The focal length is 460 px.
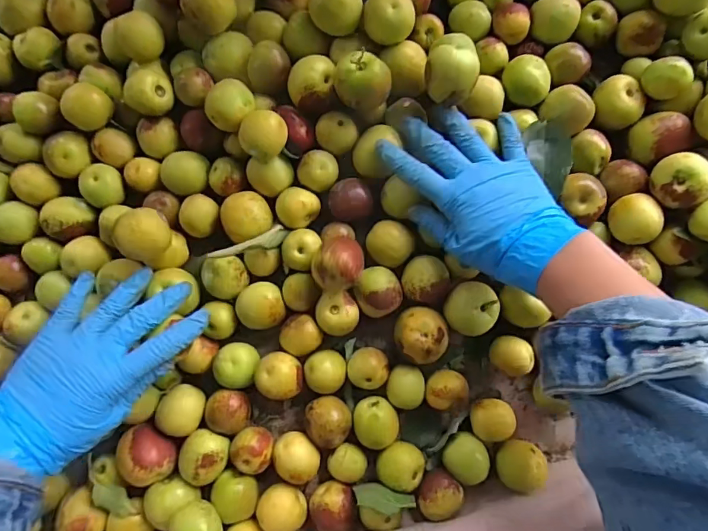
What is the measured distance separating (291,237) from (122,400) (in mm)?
168

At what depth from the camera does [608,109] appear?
0.369 m

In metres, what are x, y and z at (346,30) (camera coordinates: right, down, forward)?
(-0.006, -0.185, 0.362)

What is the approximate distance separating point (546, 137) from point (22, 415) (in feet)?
1.382

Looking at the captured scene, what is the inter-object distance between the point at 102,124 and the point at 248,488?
312mm

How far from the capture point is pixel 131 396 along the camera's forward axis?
324 mm

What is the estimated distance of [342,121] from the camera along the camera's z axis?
0.375 metres

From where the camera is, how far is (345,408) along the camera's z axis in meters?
0.371

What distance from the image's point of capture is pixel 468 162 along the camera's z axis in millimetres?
346

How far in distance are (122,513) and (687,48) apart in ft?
1.894

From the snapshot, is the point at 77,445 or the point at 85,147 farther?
the point at 85,147

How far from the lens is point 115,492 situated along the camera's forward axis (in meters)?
0.358

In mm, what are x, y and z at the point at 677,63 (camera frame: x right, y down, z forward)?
(244, -152, 346)

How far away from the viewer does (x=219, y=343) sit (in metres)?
0.382

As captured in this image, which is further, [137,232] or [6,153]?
[6,153]

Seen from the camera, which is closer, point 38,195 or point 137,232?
point 137,232

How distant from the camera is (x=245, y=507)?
35.9 cm

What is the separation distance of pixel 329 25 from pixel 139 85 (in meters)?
0.154

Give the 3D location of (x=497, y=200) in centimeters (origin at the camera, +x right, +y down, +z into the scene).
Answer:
(10.1, -4.5, 32.2)

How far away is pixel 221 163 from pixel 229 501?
0.267m

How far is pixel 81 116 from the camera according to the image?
1.175ft
